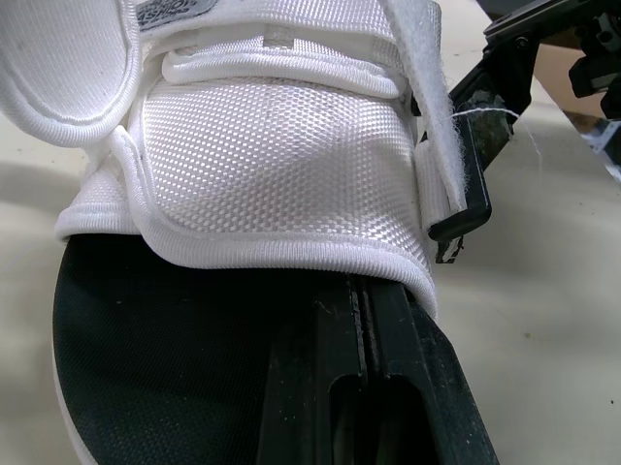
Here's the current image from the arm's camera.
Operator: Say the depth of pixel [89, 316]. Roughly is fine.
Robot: 3 inches
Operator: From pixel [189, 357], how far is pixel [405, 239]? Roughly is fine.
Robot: 2 inches
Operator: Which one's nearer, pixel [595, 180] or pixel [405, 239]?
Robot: pixel [405, 239]
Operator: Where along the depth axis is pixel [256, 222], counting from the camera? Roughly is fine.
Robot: 3 inches
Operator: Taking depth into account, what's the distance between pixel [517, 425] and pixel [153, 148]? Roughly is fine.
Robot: 5 inches
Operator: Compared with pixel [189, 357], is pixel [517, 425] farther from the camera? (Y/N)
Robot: Y
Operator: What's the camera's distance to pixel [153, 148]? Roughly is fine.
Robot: 4 inches
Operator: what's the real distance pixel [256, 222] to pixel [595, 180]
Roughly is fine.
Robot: 9 inches
